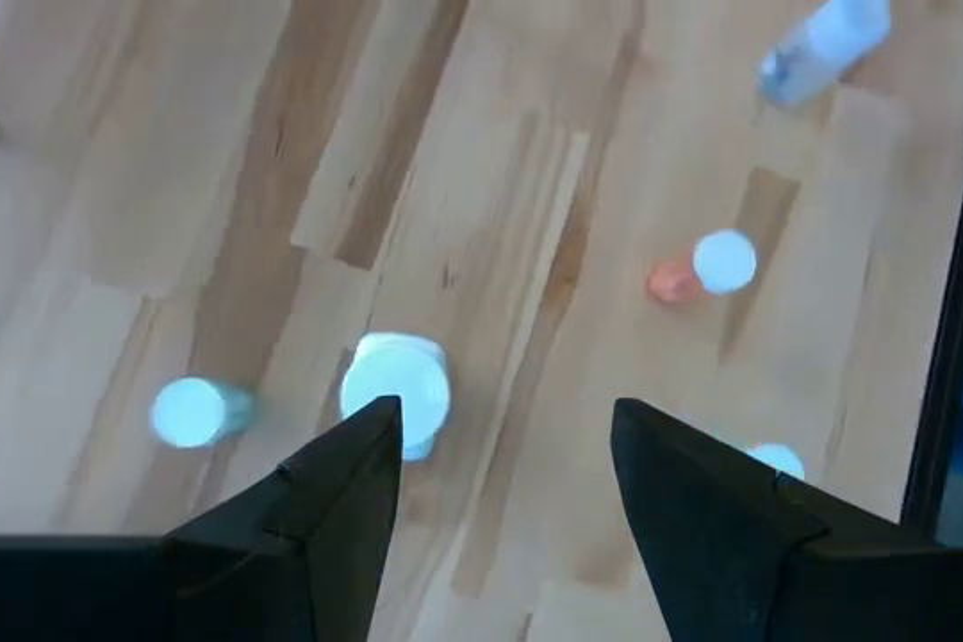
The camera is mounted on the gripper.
In centimeters, what is the displacement from the camera's optical center to the white-capped bottle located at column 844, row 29? Use the axes x right, y down, z forward.
Answer: (18.3, -14.4, 27.6)
